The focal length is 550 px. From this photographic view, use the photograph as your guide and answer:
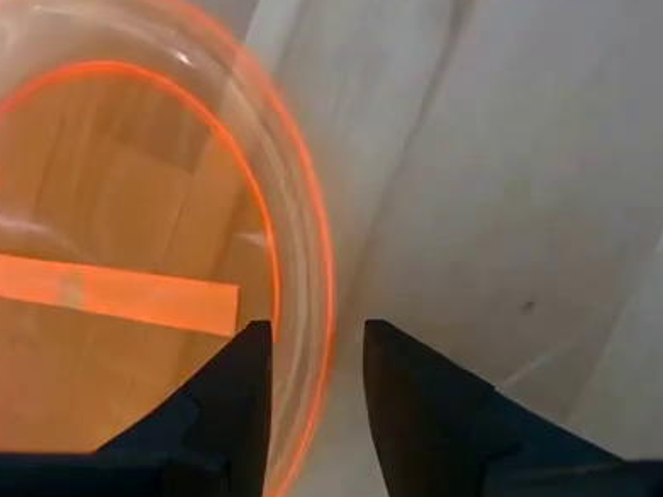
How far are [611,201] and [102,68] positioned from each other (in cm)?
11.8

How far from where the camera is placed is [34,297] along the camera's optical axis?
136mm

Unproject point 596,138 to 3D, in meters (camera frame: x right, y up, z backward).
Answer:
(0.047, 0.020, -0.105)

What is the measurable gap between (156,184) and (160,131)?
0.013 meters

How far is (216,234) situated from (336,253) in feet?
0.092

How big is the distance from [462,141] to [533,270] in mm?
28

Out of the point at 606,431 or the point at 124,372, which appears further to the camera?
the point at 124,372

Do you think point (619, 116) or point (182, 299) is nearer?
point (619, 116)

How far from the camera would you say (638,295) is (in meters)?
0.102

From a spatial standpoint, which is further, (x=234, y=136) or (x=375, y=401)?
(x=234, y=136)

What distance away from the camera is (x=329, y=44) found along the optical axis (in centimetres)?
12.0

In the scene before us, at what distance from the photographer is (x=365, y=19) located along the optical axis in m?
0.118

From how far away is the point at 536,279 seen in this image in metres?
0.107

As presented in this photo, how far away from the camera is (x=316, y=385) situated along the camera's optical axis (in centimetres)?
12.0

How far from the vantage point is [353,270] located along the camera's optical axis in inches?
4.60

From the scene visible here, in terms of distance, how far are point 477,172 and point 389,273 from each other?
2.6cm

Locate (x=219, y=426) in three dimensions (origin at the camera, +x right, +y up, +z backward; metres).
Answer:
(-0.013, -0.021, -0.063)

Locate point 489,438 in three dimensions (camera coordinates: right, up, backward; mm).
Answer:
(18, -22, -65)

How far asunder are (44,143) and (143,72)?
1.33 inches

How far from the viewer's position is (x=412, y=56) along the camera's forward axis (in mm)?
115

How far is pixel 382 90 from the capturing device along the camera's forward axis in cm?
11.7
